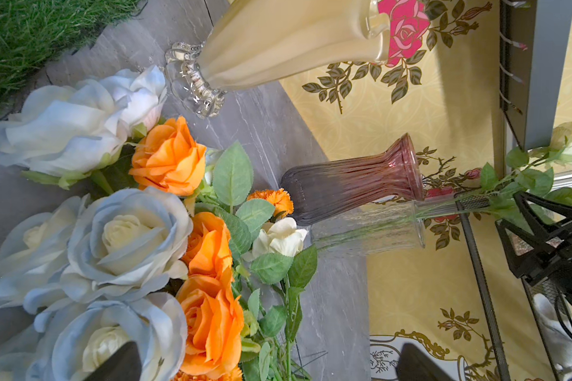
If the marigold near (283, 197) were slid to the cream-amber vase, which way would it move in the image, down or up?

up

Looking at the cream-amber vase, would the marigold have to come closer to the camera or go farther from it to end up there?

closer

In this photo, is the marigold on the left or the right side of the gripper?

right

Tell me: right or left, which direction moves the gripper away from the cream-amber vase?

left

